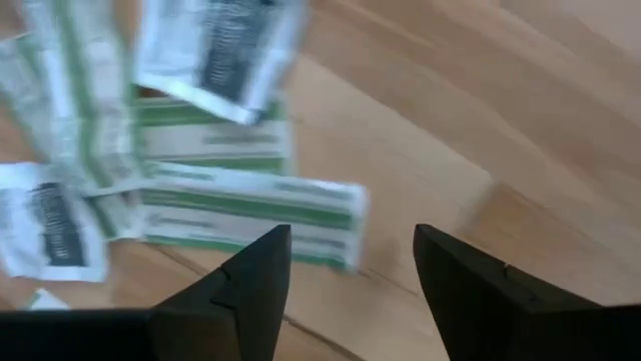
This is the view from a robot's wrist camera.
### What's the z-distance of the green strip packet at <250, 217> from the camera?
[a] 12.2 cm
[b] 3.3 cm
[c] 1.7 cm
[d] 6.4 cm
a

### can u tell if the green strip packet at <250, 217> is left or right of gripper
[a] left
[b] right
a

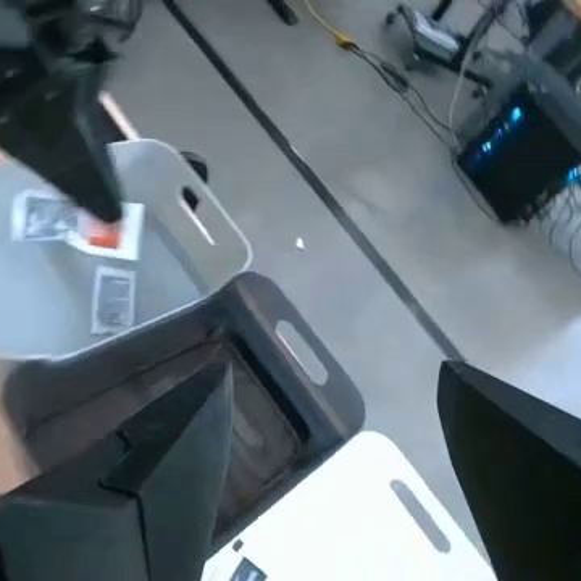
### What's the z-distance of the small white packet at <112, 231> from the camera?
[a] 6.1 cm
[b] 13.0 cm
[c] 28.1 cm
c

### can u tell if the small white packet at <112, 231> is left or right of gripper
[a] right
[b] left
b

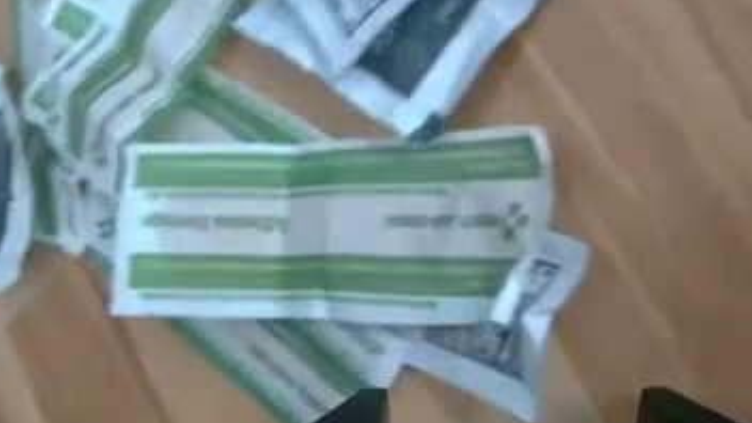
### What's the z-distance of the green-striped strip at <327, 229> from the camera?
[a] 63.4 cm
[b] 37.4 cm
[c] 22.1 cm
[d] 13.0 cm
d

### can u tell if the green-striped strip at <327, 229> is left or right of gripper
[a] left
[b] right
a

